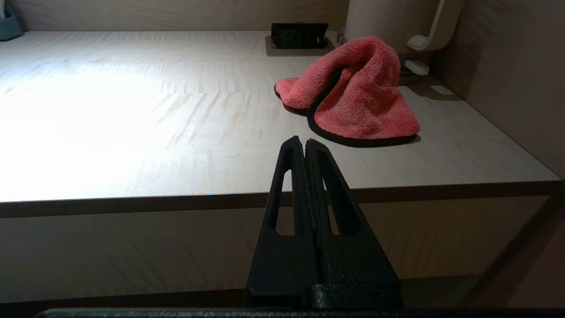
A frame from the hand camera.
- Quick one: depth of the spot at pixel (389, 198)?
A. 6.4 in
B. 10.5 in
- B
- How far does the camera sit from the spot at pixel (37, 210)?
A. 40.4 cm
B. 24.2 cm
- B
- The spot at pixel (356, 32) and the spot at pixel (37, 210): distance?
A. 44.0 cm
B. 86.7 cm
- A
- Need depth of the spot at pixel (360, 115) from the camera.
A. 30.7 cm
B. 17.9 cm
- A
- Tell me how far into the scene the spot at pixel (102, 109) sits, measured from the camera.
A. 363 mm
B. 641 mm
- A
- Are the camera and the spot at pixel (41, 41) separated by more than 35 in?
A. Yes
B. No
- B
